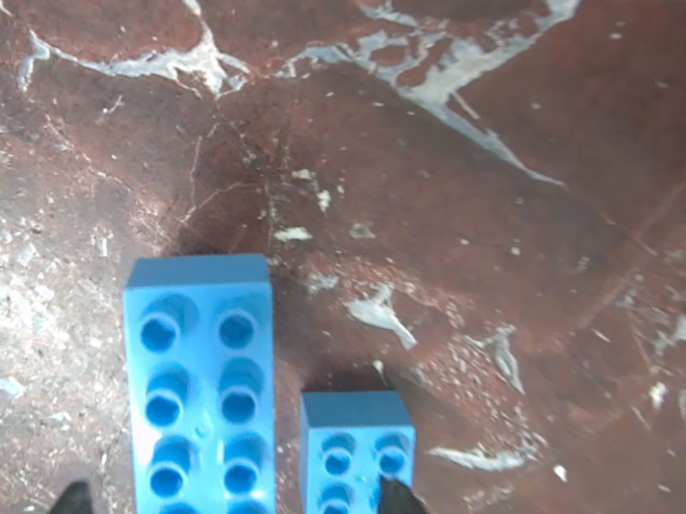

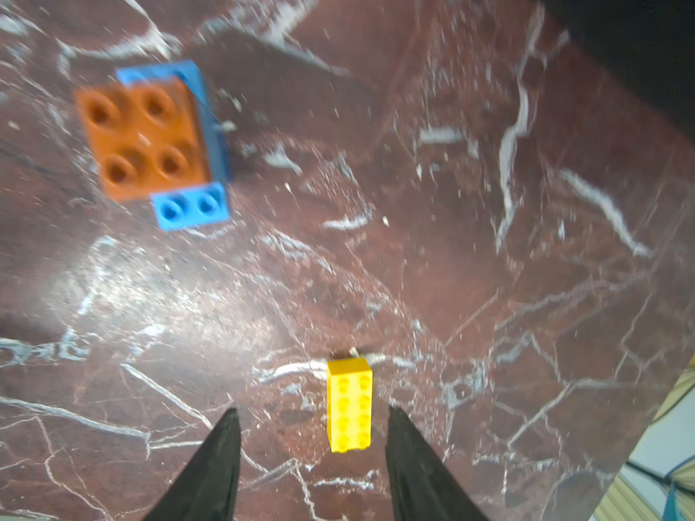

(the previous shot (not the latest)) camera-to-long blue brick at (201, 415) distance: 12.7 cm
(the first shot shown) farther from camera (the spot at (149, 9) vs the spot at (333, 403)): the spot at (333, 403)
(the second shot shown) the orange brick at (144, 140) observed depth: 8.5 cm
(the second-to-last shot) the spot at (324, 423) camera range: 18.5 cm
